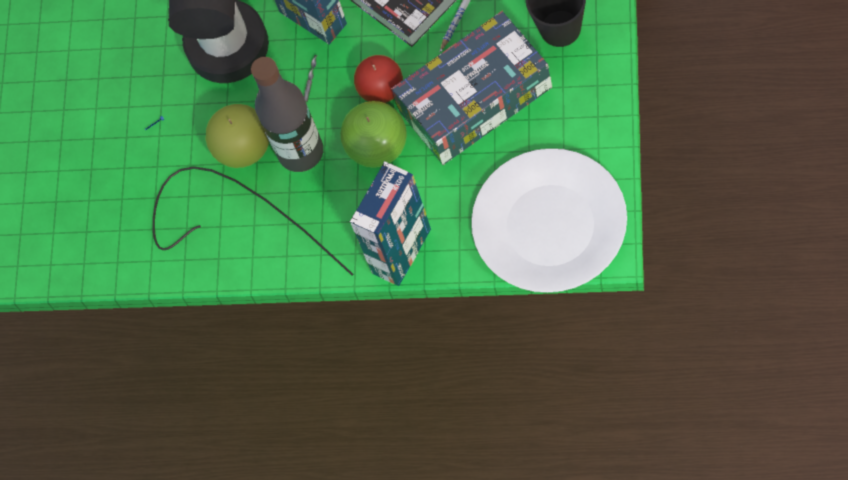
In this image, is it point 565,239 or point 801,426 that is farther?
point 801,426

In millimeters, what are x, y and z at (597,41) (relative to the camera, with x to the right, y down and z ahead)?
(219, -250, 2758)

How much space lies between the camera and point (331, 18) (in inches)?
108.95

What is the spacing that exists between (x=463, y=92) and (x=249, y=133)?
0.882 ft

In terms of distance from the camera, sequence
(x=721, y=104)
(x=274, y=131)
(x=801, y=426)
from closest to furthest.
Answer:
(x=274, y=131) → (x=801, y=426) → (x=721, y=104)

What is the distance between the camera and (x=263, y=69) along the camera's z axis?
254.3 cm

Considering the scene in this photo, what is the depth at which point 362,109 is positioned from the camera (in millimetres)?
2685

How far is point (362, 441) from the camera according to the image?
140.18 inches

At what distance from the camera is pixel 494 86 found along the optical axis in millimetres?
2676

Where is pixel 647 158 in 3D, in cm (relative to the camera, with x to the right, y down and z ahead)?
(37.6, -13.7, 368.3)

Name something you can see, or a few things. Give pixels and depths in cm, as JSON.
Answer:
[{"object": "box", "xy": [391, 223], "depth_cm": 254.0}]

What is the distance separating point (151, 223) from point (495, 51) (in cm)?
48.2

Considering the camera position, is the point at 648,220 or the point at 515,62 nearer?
the point at 515,62

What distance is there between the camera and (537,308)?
3.61 metres

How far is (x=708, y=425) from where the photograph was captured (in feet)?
11.46

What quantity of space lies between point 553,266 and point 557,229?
0.05 metres

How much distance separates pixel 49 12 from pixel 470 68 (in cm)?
58.9

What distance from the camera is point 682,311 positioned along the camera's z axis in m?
3.57
